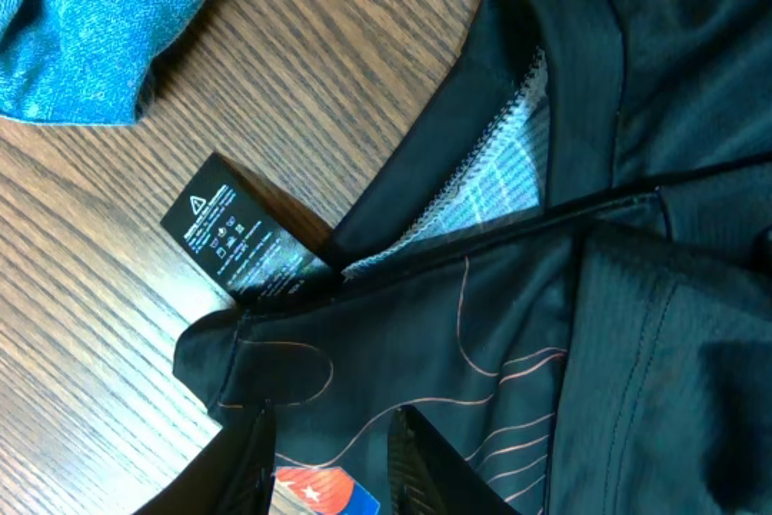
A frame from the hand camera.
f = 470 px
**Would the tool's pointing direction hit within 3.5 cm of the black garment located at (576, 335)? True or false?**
false

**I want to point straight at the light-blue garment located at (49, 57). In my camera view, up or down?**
up

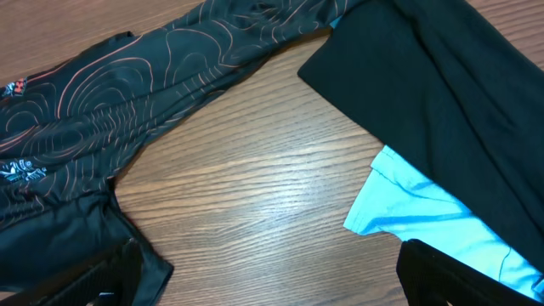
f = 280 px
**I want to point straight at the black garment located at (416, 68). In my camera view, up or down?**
up

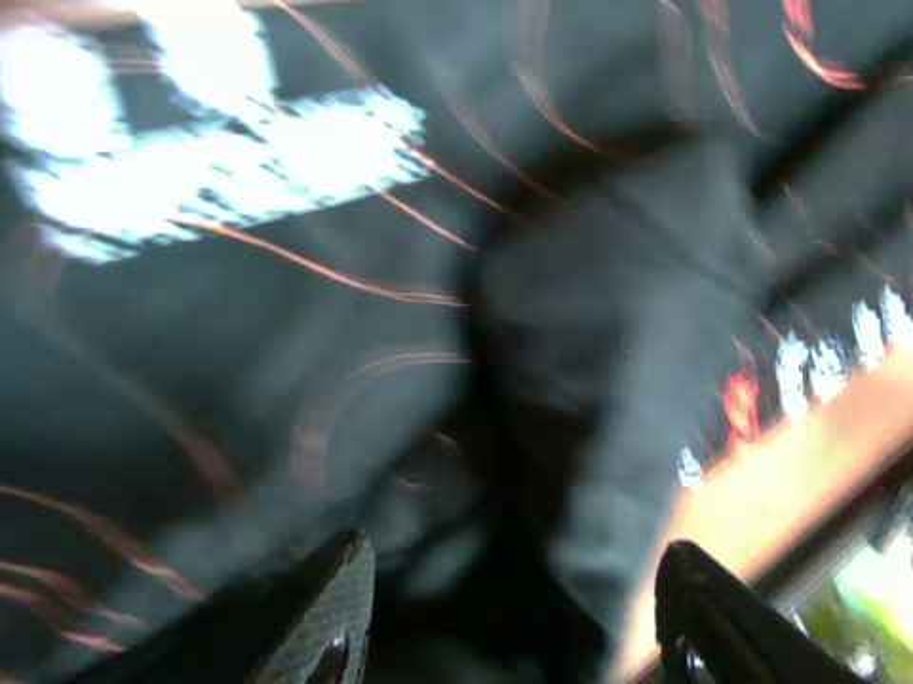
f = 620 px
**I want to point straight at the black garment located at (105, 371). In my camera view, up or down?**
up

